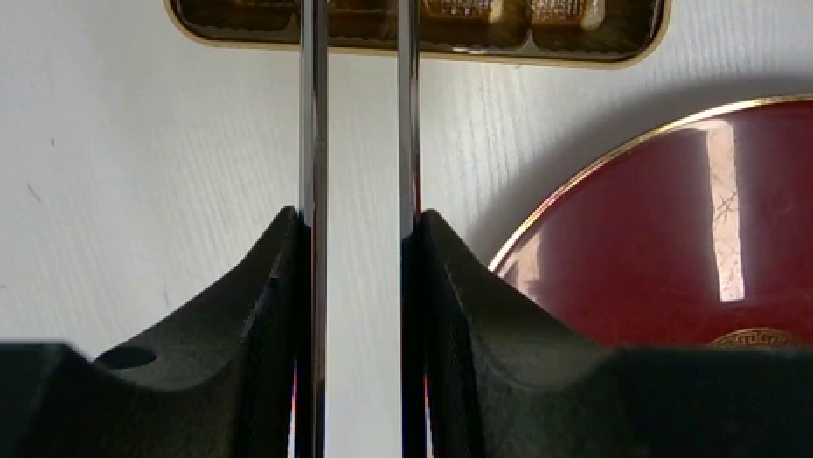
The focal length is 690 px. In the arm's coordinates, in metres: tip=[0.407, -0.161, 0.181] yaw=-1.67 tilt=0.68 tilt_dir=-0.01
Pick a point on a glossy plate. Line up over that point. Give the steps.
Glossy plate: at (764, 221)
Where the gripper would land: (391, 110)
Offset right in the picture ≈ 0.170 m
Offset up in the picture ≈ -0.048 m
Picture right, in the arm's axes = (cos(yaw), sin(yaw)) = (cos(-1.67), sin(-1.67)) = (-0.099, -0.995)
Picture up, in the arm's axes = (-sin(yaw), cos(yaw)) = (0.995, -0.099)
Move = offset right · picture right + offset up · picture up = 0.170 · (-0.099, -0.995) + (-0.048) · (0.995, -0.099) = (-0.065, -0.164) m
Target = tip + move = (0.407, -0.161) + (-0.065, -0.164) = (0.342, -0.325) m
Distance to move = √((-0.065)² + (-0.164)²) = 0.176 m
Lined up to begin with (within 0.02 m)? 0.176 ≥ 0.02, so no
